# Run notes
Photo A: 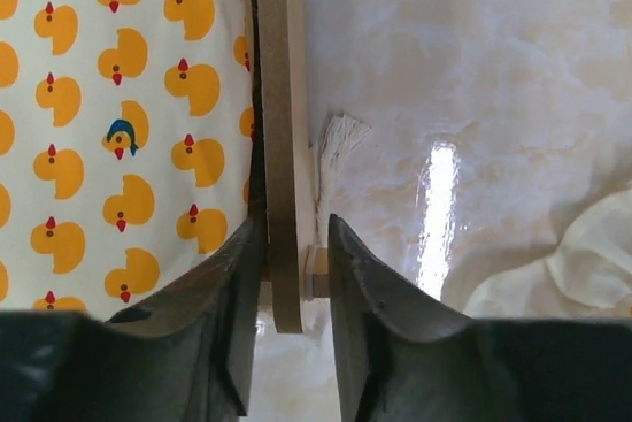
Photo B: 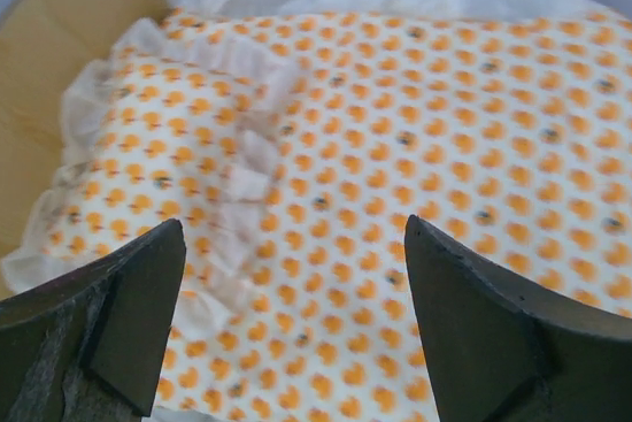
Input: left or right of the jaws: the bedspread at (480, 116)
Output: right
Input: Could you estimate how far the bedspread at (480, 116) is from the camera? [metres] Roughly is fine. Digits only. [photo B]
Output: 0.36
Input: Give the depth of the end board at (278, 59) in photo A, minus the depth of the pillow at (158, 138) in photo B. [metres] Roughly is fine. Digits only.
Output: -0.22
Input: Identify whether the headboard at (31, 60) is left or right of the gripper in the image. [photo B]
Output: left
